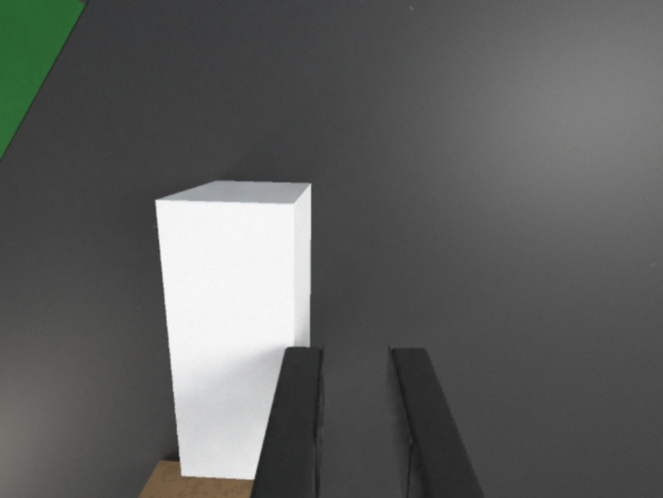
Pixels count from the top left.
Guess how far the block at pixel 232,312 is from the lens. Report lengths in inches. Roughly 4.9in.
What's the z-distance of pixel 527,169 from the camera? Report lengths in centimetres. Around 16.5cm.
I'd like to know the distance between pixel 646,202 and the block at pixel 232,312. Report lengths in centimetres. ~17.3cm
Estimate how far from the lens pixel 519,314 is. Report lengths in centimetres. Roughly 18.2cm from the viewpoint.
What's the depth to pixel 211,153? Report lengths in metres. 0.168m from the camera.
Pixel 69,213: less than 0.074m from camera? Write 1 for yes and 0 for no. 0
